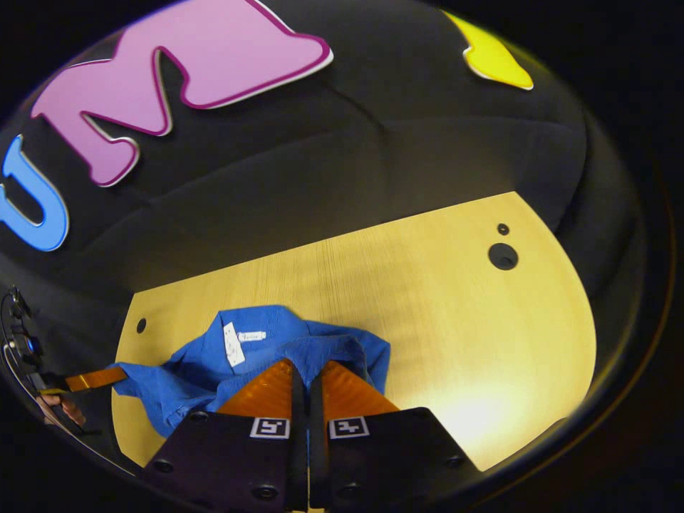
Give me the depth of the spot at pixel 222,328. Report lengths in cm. 34 cm
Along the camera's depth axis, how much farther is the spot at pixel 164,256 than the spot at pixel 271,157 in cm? 13 cm
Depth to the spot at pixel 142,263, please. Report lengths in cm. 36 cm
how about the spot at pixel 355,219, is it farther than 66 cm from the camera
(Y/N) N
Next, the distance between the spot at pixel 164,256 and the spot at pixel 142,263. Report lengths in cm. 8 cm
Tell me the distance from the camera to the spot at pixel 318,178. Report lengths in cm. 28 cm
